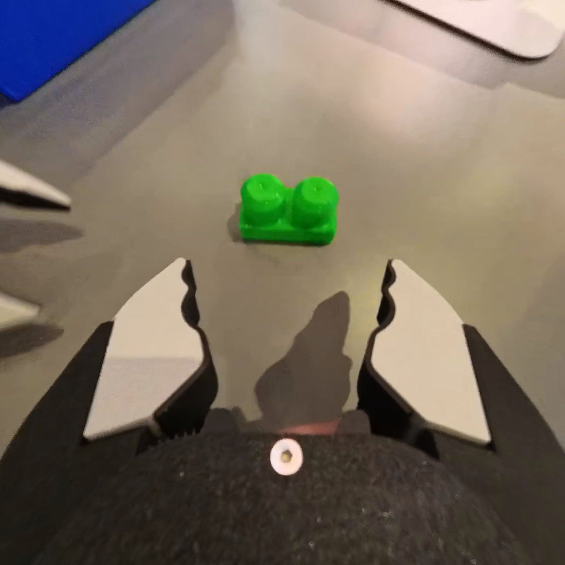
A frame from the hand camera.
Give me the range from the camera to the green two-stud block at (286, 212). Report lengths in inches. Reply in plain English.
I'd say 6.7 inches.
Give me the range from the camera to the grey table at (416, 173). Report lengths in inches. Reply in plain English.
I'd say 7.9 inches.
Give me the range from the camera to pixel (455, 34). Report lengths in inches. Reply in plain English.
I'd say 9.4 inches.
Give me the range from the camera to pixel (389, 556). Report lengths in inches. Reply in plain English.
I'd say 1.5 inches.
